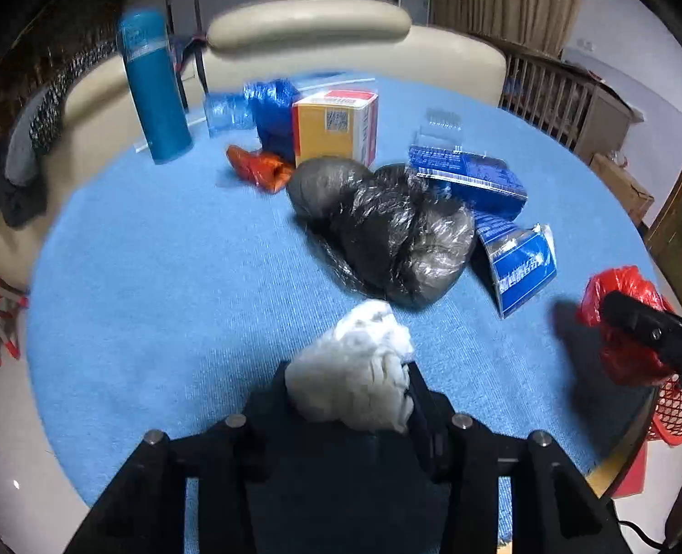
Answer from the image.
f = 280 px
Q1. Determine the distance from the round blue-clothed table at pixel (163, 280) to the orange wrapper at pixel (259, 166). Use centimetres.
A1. roughly 11.7 cm

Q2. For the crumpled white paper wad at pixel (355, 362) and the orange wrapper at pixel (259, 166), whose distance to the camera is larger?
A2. The orange wrapper, I'd say.

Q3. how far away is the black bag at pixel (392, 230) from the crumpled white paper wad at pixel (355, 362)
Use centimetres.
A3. It's about 6.8 cm.

